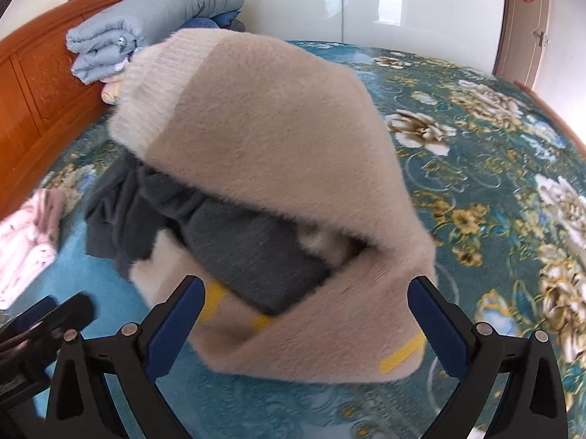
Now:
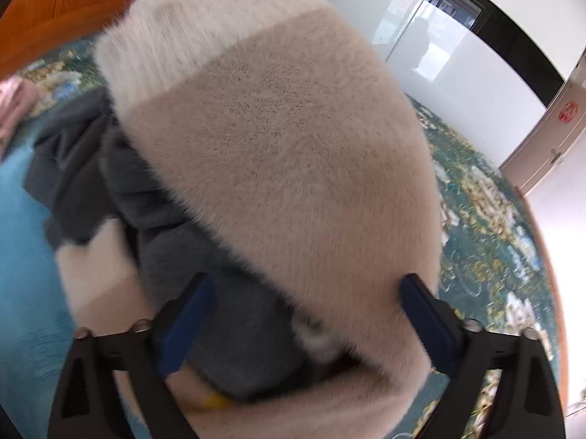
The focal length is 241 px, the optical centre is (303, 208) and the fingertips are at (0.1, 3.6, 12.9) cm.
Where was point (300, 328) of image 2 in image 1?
[303, 238]
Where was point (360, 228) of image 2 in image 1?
[302, 147]
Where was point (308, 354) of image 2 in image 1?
[318, 258]
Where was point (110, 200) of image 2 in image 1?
[155, 212]
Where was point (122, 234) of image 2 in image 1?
[172, 234]
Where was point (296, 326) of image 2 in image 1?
[302, 239]
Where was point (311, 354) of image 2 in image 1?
[320, 257]
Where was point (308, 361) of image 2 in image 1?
[325, 267]
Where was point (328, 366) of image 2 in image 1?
[341, 264]
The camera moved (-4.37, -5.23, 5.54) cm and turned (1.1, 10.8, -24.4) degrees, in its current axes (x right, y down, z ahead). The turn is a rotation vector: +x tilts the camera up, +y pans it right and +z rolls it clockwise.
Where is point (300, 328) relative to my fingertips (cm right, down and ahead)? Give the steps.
Match in image 1: (303, 238)
Lens distortion: too large to triangulate
Depth by eye ≈ 13.4 cm
Right of the camera ≈ -0.2 cm
Down from the camera ≈ 7.3 cm
Offset = (right, down, depth) - fingertips = (-0.2, 7.3, 13.4) - (0.1, 3.6, 12.9) = (-0.3, 3.7, 0.5) cm
Would closing now pinch that exact spot? no
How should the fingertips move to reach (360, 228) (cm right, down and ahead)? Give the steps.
Match in image 1: (302, 147)
Lens distortion: small
Without the rotation = (302, 147) rotated by (-1.1, -10.8, 24.4) degrees = (282, 147)
Disparity in y = 147 - 228 = -81 px
Pixels from centre = 147 - 208 = -61 px
Depth = (focal length · move down - pixels from centre · move ahead) / disparity = (241 · (-5.23) - (-61) · 5.54) / (-81) = (-1260.43 - (-337.94)) / (-81) = -922.49 / (-81) = 11.4 cm
Right of the camera = (x - centre x) · depth / focal length = (360 - 303) · 11.4 / 241 = 2.7 cm
Down from the camera = (y - centre y) · depth / focal length = (228 - 208) · 11.4 / 241 = 0.9 cm
Offset = (right, down, depth) - fingertips = (2.7, 0.9, 11.4) - (0.1, 3.6, 12.9) = (2.6, -2.7, -1.5) cm
Would closing now pinch that exact spot? no
